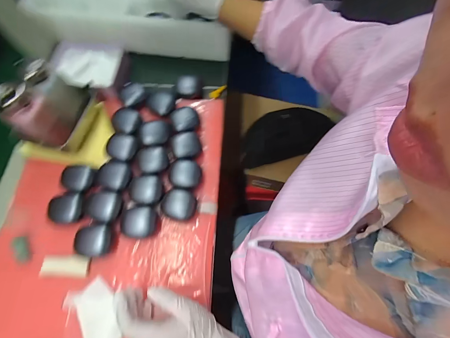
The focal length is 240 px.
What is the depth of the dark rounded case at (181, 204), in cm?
39.9
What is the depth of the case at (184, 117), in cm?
45.6
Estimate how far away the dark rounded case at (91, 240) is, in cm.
37.4
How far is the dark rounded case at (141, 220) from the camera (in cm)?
38.6
